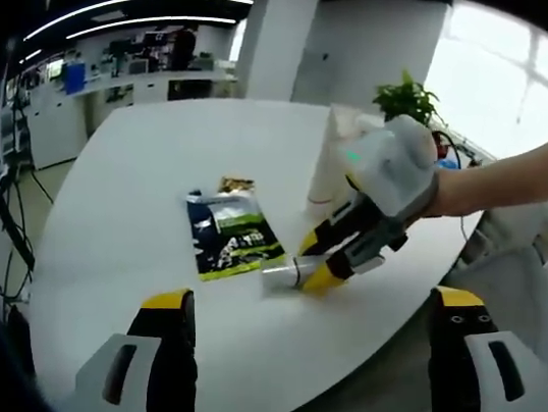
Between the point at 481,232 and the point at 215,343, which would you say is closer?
the point at 215,343

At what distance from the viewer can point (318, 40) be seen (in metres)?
2.635

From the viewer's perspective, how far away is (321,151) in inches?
11.47

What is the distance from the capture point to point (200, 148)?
19.88 inches

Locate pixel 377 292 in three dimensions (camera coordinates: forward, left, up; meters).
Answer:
(0.248, -0.134, -0.117)

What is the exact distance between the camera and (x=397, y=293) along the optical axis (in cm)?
24.7

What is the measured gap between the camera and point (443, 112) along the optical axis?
1.623 metres

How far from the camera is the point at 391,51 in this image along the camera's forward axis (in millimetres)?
1858

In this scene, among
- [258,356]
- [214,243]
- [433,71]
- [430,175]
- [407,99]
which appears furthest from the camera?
[433,71]

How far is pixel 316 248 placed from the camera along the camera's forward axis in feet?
0.818

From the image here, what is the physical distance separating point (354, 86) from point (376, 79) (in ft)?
1.115

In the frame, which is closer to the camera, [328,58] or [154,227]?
[154,227]

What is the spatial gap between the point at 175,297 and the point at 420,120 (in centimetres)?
116.1

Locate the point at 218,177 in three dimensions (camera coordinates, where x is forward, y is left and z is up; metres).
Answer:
(0.409, 0.109, 0.053)

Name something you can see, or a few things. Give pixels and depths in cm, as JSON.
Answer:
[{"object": "pale bag", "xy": [331, 158], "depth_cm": 29.2}, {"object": "sachet", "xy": [228, 236], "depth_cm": 29.3}, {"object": "potted plant", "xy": [407, 102], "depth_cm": 82.6}]

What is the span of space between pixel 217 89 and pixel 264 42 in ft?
2.769

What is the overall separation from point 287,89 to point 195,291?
3.020 m

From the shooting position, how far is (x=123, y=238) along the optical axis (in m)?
0.253
